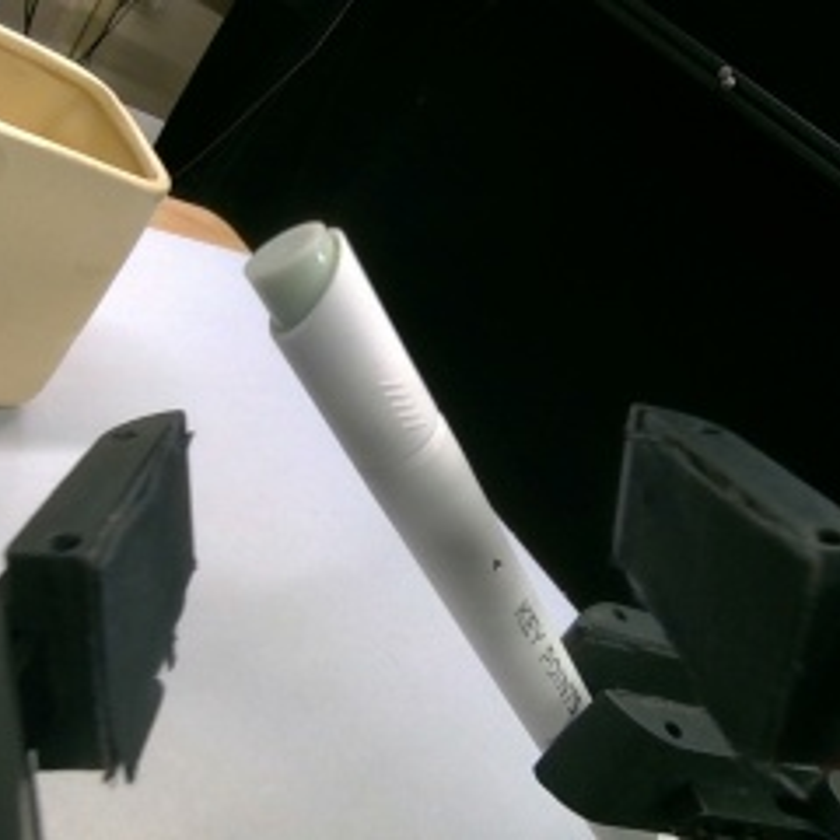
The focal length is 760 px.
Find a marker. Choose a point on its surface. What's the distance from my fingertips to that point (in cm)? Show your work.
Where the fingertips would meet: pixel (399, 463), depth ≈ 11.2 cm
Marker: pixel (337, 337), depth ≈ 8.4 cm
Ahead = object depth - fingertip depth = 8.4 - 11.2 = -2.8 cm
Right of the fingertips ≈ -0.9 cm
Down from the fingertips ≈ -1.6 cm
Distance = √(ahead² + right² + down²) = √((-2.8)² + (-0.9)² + (-1.6)²) = 3.3 cm
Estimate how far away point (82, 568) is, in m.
0.067
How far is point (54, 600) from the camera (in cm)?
6.8
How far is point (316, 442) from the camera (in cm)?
43.3
